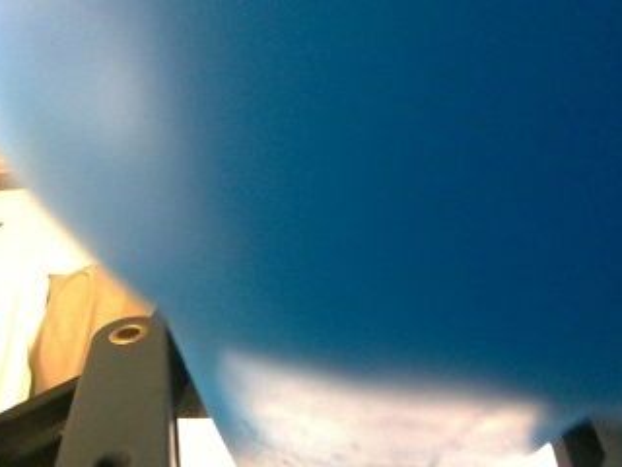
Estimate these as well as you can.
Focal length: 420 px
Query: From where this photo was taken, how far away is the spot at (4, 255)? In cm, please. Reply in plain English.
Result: Somewhere near 109.8 cm.
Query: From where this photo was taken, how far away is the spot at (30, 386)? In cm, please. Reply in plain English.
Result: Somewhere near 33.3 cm.
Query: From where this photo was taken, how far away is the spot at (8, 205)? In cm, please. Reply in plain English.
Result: Somewhere near 122.4 cm.
